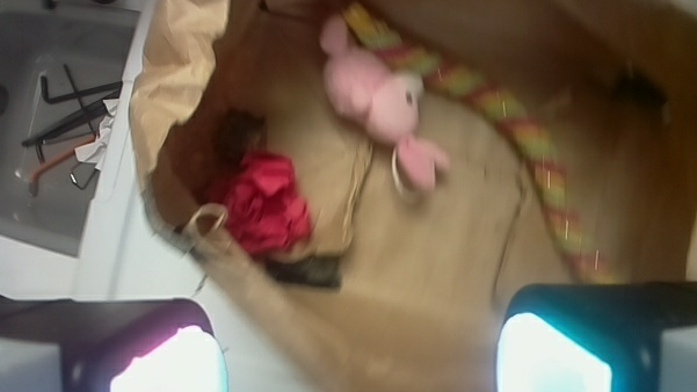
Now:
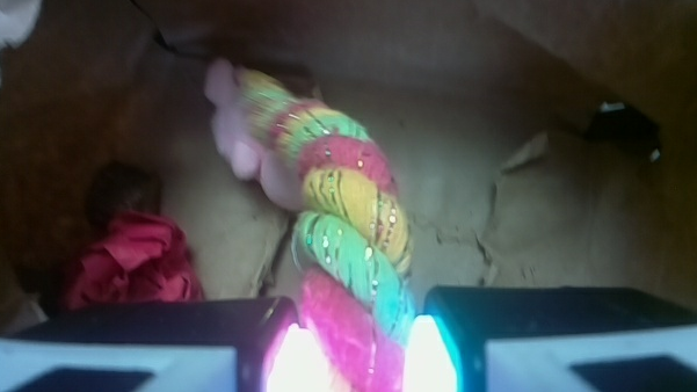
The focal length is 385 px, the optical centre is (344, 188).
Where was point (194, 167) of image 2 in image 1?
[290, 111]
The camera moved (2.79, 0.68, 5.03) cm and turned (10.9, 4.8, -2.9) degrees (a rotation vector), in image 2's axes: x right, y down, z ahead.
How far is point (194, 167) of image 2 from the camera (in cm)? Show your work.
Same point in image 1: (290, 111)
Lens distortion: small
Without the rotation = (290, 111) rotated by (-10.9, -4.8, 2.9) degrees = (260, 181)
Parallax in x = 260 − 194 = 66 px
Pixels from centre = 260 − 344 = -84 px
Depth = (focal length × move right − pixels from centre × move ahead) ÷ parallax = (385 × 2.79 − (-84) × 5.03) ÷ 66 = (1074.15 − (-422.52)) ÷ 66 = 1496.67 ÷ 66 = 22.7 cm
